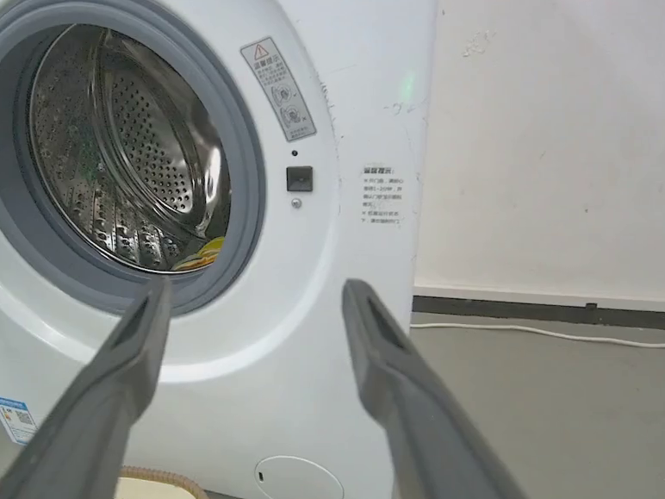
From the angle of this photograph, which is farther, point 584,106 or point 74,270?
point 584,106

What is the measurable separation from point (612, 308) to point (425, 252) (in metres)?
0.368

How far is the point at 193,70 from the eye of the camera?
1.081 ft

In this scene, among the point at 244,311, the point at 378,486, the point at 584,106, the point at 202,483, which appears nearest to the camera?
the point at 244,311

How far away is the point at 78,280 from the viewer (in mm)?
457

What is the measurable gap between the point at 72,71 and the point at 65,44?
6.0 cm

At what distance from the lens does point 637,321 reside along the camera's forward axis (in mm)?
934

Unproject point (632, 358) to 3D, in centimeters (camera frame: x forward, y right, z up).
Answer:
(87.2, 54.5, -20.3)

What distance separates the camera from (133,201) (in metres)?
0.679

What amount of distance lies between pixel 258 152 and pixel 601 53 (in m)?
0.656

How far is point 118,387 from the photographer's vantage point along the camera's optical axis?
0.070 meters

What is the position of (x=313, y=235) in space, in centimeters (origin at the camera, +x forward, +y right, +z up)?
(38.5, -1.8, 1.3)

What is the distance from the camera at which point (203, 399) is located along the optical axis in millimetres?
472

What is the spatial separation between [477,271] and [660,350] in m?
0.349

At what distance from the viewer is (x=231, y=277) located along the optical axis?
16.35 inches

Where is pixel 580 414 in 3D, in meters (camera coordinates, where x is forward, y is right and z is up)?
(0.757, 0.398, -0.271)

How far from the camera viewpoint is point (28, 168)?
0.462 meters

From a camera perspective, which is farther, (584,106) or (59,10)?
(584,106)

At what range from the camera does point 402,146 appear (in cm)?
32.5

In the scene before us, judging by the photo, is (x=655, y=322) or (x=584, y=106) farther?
(x=655, y=322)

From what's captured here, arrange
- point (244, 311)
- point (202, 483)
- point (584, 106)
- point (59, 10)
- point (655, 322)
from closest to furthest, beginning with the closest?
point (59, 10) → point (244, 311) → point (202, 483) → point (584, 106) → point (655, 322)

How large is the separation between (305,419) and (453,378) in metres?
0.442

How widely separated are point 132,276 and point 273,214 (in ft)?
0.836
